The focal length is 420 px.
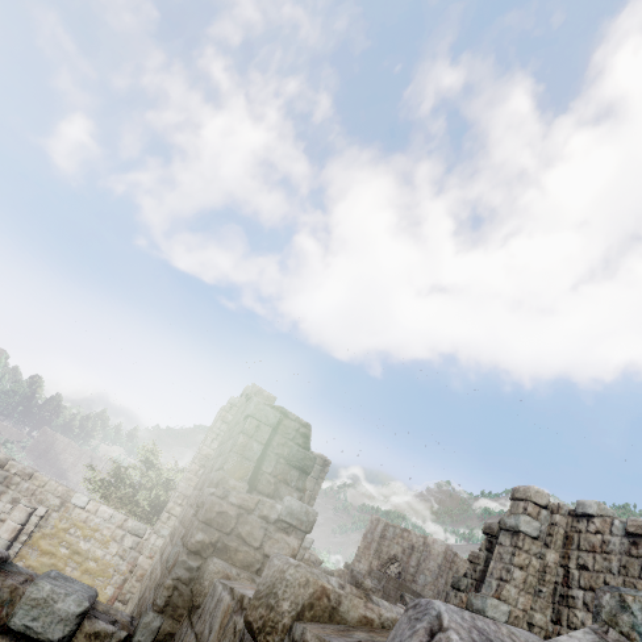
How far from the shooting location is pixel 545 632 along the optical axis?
1035cm

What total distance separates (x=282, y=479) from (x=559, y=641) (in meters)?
8.64

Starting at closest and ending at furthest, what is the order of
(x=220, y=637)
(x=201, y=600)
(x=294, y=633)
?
(x=294, y=633) < (x=220, y=637) < (x=201, y=600)

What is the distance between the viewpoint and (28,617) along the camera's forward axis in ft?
13.7

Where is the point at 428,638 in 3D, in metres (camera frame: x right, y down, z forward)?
(0.32, 0.96, 1.18)

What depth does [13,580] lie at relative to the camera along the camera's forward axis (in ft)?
14.2

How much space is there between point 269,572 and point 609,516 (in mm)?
11972

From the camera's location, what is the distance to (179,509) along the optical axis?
42.0 feet

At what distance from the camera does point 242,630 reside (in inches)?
101

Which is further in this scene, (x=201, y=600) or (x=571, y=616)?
(x=571, y=616)

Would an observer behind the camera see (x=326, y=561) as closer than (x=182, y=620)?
No

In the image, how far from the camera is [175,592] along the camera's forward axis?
4485mm

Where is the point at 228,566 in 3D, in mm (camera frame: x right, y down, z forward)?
(-987, 2644, 4230)

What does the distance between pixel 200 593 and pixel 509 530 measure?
1077 cm

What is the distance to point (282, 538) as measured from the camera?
5.10 meters

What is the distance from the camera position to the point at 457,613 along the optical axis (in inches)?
50.9

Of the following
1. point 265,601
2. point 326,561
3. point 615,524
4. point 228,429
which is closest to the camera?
point 265,601

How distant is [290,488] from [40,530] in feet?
40.4

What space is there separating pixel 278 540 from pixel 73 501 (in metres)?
15.2

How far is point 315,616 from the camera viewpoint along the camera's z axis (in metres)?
2.06

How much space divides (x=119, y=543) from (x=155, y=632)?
14.7 m

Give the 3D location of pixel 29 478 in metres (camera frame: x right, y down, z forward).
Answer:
(-11.55, 6.40, 15.94)

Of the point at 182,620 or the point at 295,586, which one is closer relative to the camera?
the point at 295,586
